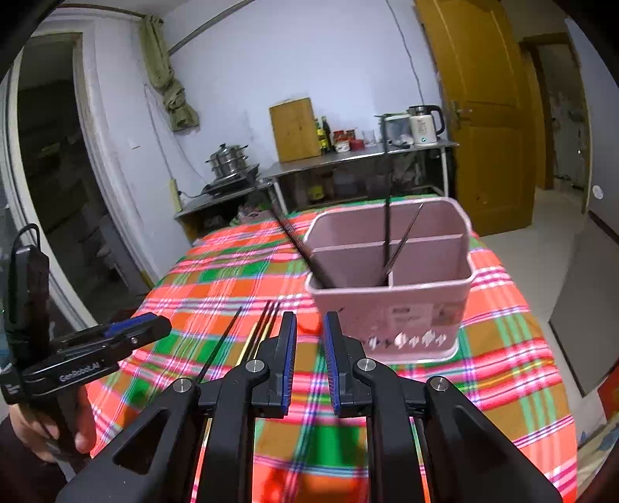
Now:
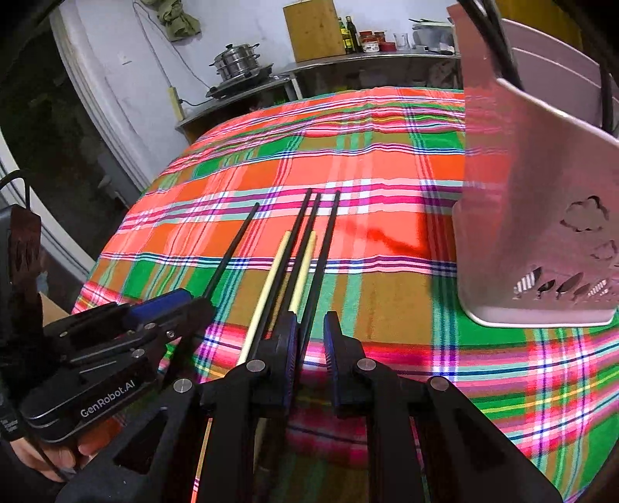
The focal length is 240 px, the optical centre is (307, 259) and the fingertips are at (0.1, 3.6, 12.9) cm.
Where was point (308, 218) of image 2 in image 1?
[272, 316]
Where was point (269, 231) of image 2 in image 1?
[247, 322]
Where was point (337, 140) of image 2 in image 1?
[289, 265]
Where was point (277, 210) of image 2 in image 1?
[253, 310]
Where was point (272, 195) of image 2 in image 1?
[250, 301]
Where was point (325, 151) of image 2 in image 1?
[282, 274]
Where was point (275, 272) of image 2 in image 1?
[248, 344]
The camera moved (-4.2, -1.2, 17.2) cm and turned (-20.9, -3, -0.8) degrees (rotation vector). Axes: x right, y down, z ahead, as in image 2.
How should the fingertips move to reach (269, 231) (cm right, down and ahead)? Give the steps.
In image 1: (247, 322)
Lens distortion: small
Without the rotation = (247, 322) rotated by (20.9, 3, 0.8) degrees = (261, 232)
Parallax in x = 261 - 269 = -8 px, too small to triangulate
Depth by eye ~ 18.7 cm
Right of the camera = (x - centre x) * depth / focal length = (269 - 307) * 18.7 / 240 = -3.0 cm
Down from the camera = (y - centre y) * depth / focal length = (231 - 259) * 18.7 / 240 = -2.2 cm
Offset = (right, down, depth) - fingertips = (-3.0, -2.2, 18.7) - (0.1, 3.6, 12.9) = (-3.1, -5.8, 5.8) cm
Is that point where the fingertips would close? no
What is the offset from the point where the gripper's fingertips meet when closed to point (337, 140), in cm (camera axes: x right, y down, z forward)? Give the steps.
In image 1: (289, 265)
Lens distortion: too large to triangulate
Depth by eye ~ 24.2 cm
Right of the camera ~ 3.3 cm
Down from the camera ~ -13.3 cm
Offset = (right, down, depth) - fingertips = (3.3, -13.3, 24.2) - (0.1, 3.6, 12.9) = (3.2, -16.9, 11.3) cm
Is that point where the fingertips would close? no
